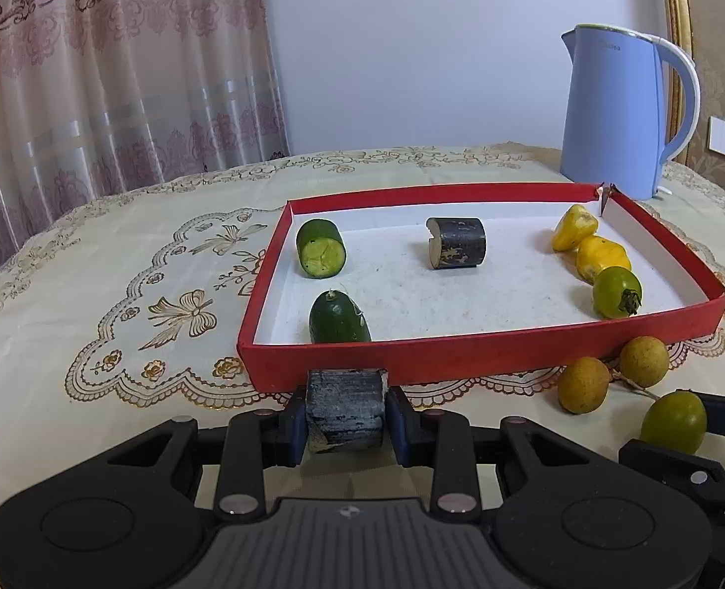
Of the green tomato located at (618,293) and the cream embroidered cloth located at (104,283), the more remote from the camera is the cream embroidered cloth.
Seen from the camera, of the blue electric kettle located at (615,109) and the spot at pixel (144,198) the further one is the spot at pixel (144,198).
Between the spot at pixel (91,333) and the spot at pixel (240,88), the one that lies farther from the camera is the spot at pixel (240,88).
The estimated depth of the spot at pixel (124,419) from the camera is 166 millimetres.
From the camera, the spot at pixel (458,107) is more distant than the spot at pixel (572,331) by 898 millimetres.
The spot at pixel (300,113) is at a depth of 1200 millimetres.
